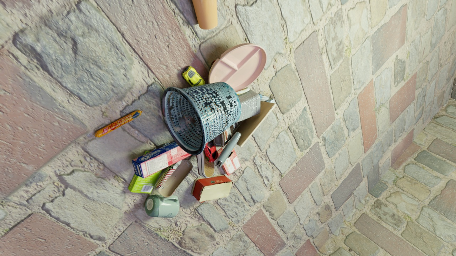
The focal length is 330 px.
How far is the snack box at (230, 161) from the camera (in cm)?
140.0
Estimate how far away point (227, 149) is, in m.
1.187
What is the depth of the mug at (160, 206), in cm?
122.4
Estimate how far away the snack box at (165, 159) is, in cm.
110.9
